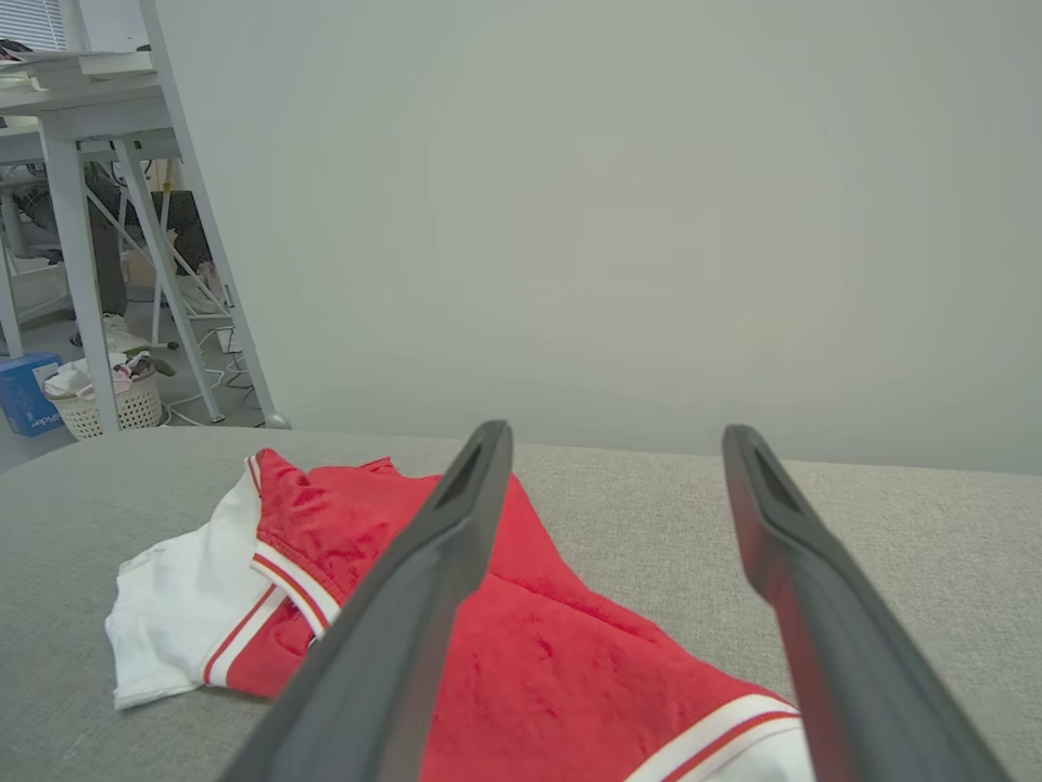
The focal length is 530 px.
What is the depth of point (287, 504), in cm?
30.0
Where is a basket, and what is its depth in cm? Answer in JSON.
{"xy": [139, 400], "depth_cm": 134.2}
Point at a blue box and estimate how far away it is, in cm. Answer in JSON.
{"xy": [18, 376], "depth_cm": 135.4}
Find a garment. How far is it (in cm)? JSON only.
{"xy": [579, 698], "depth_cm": 22.5}
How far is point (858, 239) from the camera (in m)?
0.545
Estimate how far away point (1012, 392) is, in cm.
56.9
